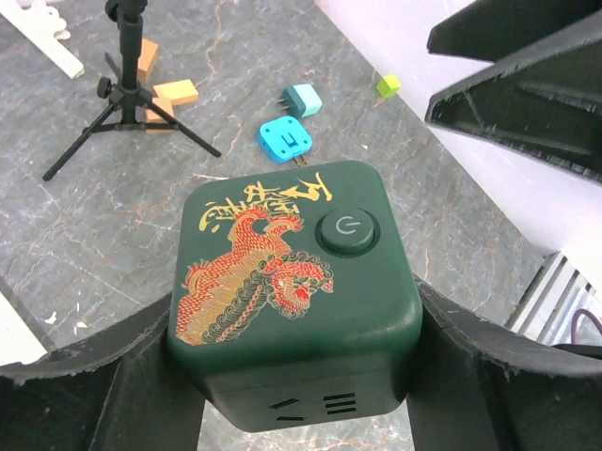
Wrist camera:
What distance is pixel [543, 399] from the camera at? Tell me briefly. Measured from the camera, pixel [543, 399] is 5.3 centimeters away.
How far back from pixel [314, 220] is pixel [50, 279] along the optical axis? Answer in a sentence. Pixel [50, 279] sits deeper in the scene than pixel [314, 220], by 28.1 centimeters.
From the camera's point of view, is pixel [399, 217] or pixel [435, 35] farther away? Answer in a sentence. In terms of distance to the camera, between pixel [435, 35] and pixel [399, 217] the larger belongs to pixel [399, 217].
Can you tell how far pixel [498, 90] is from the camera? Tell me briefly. Pixel [498, 90] has a depth from the camera of 15.4 centimeters.
